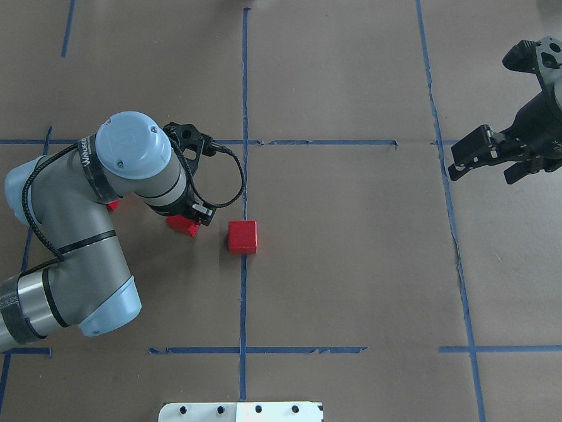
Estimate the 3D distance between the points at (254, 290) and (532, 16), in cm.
90.2
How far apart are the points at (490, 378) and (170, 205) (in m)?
0.608
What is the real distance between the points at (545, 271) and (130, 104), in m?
0.871
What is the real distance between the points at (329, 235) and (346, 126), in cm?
23.6
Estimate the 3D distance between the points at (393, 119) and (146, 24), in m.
0.589
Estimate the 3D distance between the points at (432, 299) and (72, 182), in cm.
63.4
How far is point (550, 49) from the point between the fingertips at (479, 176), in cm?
18.7
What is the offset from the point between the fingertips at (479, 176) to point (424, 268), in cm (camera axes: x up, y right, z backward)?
-16.3, -0.9, -18.2
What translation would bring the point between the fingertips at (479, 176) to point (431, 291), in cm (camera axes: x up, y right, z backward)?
-20.2, -0.3, -16.5
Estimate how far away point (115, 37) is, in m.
0.986
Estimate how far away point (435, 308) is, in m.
0.785
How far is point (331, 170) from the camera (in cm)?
87.8
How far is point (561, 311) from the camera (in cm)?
78.6
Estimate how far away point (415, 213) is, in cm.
84.9
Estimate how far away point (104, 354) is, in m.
0.753
